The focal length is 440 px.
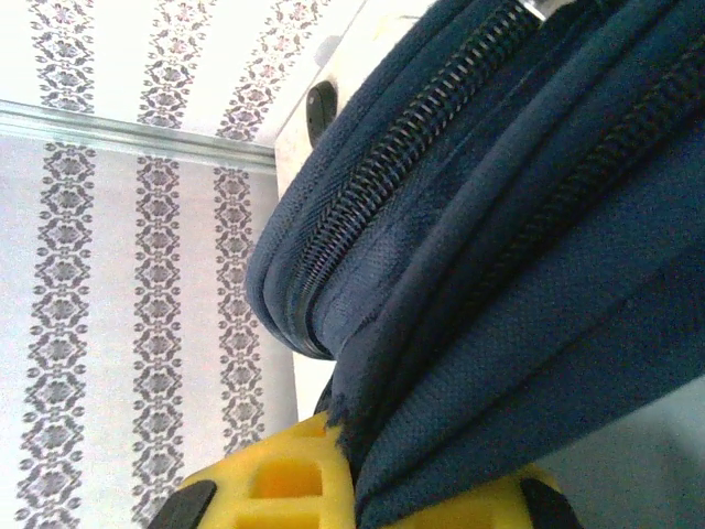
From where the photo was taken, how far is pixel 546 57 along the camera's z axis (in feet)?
0.209

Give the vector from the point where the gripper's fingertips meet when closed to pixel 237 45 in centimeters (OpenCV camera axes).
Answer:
(-16.6, -35.6, 52.4)

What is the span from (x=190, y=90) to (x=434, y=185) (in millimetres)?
734

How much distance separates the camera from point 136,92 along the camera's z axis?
68.2 cm

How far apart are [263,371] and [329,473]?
0.736 metres

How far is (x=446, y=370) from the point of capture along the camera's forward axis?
6.1 centimetres

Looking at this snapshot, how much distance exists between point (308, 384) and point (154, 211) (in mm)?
404

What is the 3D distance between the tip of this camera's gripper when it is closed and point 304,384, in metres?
0.617

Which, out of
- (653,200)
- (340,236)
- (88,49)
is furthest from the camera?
(88,49)

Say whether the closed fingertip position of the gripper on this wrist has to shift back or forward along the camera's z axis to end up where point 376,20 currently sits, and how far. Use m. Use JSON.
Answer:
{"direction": "forward", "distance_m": 0.441}

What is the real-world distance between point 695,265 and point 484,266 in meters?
0.026

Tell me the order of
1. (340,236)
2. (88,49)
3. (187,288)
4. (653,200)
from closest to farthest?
1. (653,200)
2. (340,236)
3. (88,49)
4. (187,288)

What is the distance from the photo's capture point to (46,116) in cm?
69.4

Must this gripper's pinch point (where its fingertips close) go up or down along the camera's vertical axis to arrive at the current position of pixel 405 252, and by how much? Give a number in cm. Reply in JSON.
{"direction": "up", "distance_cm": 3.8}

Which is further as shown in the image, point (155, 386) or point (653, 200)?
point (155, 386)

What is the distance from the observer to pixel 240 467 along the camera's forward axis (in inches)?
2.63

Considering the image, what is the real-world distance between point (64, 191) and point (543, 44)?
2.640 feet

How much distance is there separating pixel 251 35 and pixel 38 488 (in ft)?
2.224

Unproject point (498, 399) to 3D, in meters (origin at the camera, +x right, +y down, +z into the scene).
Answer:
(0.020, 0.018, 0.059)

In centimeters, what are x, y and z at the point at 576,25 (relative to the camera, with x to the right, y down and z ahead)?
(3.3, -3.5, 6.2)

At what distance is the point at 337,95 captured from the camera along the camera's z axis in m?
0.616

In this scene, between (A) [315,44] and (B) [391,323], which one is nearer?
(B) [391,323]

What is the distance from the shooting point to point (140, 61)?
0.624 metres

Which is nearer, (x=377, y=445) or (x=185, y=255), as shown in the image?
(x=377, y=445)

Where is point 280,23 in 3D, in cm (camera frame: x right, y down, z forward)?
(-9.9, -33.5, 58.8)

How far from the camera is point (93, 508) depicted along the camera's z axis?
0.591 meters

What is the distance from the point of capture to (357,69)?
0.572m
